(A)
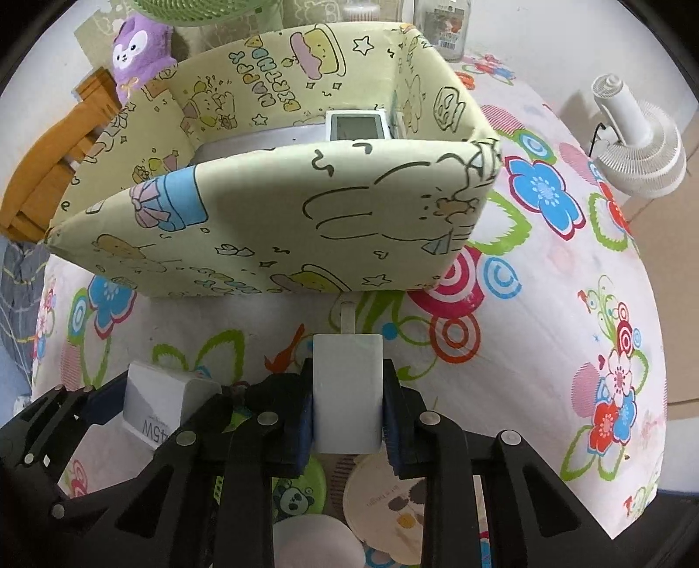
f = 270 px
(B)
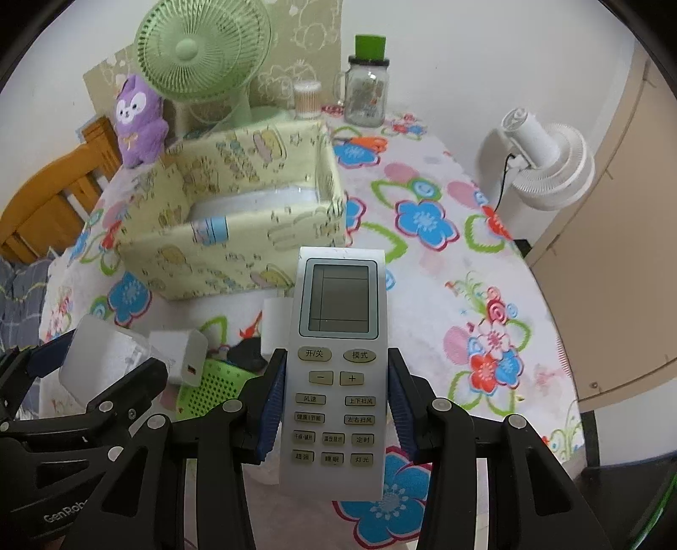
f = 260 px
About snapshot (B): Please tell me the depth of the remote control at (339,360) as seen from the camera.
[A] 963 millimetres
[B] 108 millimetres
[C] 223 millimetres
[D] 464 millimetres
[B]
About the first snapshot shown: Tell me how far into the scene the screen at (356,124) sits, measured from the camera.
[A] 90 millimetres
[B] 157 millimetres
[B]
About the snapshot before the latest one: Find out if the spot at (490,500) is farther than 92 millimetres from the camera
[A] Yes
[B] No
[B]
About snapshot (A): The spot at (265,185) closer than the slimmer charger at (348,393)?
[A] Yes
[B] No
[A]
